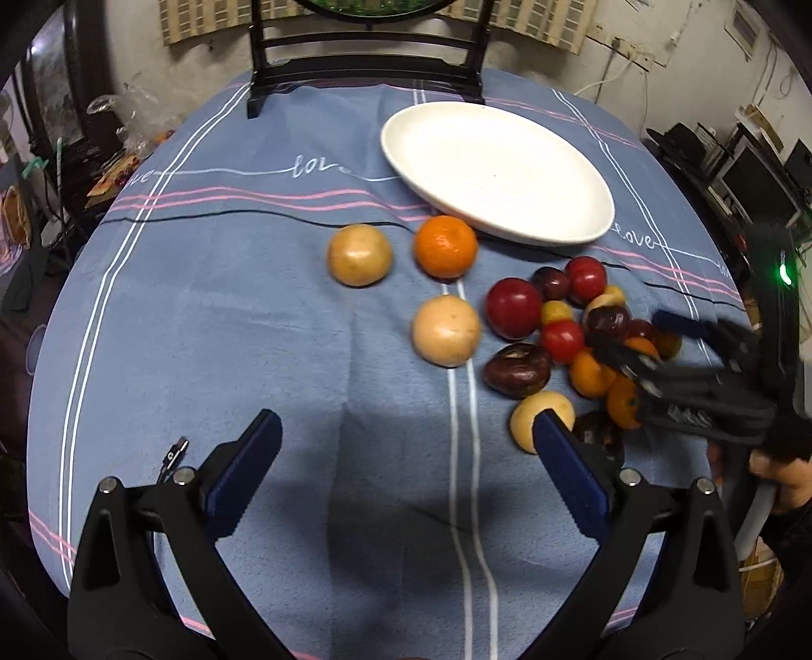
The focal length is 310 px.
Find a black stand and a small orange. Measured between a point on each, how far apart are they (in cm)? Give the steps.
Black stand: pixel (463, 78), depth ≈ 38.8 cm
Small orange: pixel (446, 246), depth ≈ 20.4 cm
Offset in the image plane ≈ 35.2 cm
Depth offset = 38.8 − 20.4 = 18.4 cm
Distance = √(offset in the image plane² + depth offset²) = √(35.2² + 18.4²) = 39.7 cm
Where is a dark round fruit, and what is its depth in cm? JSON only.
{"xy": [517, 372], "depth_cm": 17.0}
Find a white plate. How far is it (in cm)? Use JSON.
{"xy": [492, 168], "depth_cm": 30.1}
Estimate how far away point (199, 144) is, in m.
0.28
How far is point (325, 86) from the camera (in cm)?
39.3
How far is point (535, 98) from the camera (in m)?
0.44
